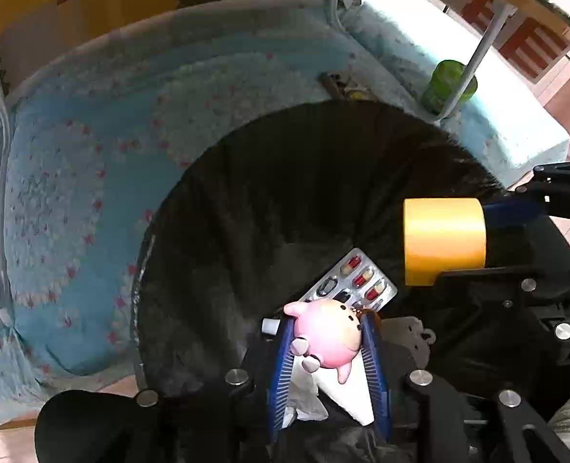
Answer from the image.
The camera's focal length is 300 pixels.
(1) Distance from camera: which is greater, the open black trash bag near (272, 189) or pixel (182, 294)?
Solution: The open black trash bag near (272, 189) is more distant.
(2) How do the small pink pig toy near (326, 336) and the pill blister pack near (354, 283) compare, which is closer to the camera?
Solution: The small pink pig toy is closer to the camera.
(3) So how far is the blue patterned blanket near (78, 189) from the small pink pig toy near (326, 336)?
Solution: I'd say 32.3 cm.
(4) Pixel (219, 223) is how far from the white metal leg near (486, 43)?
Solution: Straight line: 36.3 cm.
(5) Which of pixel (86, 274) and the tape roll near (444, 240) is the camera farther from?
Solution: Probably pixel (86, 274).
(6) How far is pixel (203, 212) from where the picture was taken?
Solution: It's 13.4 cm away.
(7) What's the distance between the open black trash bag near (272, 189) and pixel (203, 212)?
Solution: Straight line: 4.6 cm.
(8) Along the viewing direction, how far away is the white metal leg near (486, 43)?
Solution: Maybe 24.2 cm.
